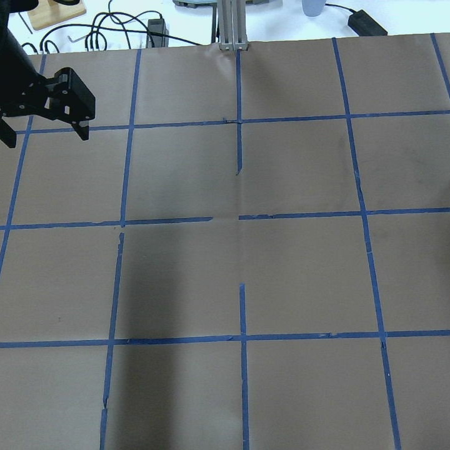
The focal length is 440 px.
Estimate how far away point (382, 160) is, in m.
0.919
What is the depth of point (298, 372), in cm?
75.8
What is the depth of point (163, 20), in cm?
122.3
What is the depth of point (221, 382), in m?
0.756
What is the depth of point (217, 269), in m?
0.841
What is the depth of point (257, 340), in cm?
78.0
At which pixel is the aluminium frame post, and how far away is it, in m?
(232, 14), 0.971 m
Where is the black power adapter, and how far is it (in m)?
(362, 24), 1.155 m
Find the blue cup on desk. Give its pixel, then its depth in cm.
(312, 8), 118.5 cm
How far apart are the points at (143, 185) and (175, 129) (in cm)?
15.7
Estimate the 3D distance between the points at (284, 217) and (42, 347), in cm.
51.8
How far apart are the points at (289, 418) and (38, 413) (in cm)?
42.7
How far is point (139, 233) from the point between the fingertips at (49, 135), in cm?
36.5
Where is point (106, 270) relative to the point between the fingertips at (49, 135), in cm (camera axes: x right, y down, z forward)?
-1.8, 20.1, 31.2
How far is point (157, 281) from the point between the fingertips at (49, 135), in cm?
37.8
